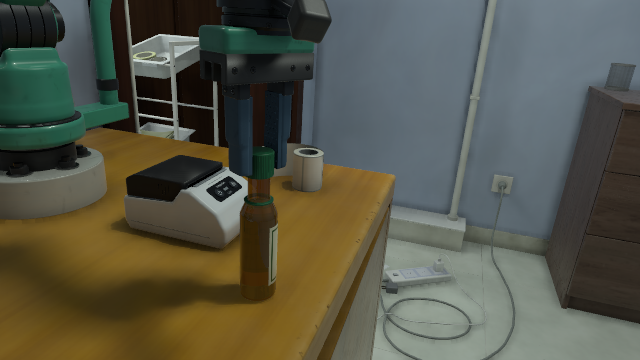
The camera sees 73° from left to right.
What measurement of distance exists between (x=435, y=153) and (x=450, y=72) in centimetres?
38.0

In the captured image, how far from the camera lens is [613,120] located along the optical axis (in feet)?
4.778

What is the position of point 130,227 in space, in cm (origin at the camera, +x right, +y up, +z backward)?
(-21.0, -5.3, -47.8)

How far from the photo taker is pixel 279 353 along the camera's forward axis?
313mm

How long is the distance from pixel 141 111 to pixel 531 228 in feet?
6.615

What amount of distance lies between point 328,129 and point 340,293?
182.5 cm

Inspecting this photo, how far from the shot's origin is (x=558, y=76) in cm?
179.9

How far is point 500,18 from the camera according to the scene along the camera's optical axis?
1.800m

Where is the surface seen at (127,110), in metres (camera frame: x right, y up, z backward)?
(-0.300, 0.108, -0.671)

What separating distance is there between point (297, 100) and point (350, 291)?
1495 millimetres

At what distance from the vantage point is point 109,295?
364 millimetres

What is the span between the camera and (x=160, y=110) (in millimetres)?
2178

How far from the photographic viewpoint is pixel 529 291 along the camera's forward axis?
5.770ft

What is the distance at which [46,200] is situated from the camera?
482 mm

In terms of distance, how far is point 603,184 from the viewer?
1463 millimetres

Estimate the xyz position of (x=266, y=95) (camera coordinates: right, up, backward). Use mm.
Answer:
(-41, 65, -332)

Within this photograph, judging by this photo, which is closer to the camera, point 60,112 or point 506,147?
point 60,112

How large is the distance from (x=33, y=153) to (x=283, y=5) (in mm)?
384

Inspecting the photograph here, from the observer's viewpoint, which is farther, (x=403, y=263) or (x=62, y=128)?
(x=403, y=263)

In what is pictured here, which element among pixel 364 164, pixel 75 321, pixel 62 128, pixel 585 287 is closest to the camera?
pixel 75 321

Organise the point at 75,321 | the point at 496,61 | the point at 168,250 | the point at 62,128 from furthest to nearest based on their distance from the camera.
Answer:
the point at 496,61 → the point at 62,128 → the point at 168,250 → the point at 75,321

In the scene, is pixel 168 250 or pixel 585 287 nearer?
pixel 168 250

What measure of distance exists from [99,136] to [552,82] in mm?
1750
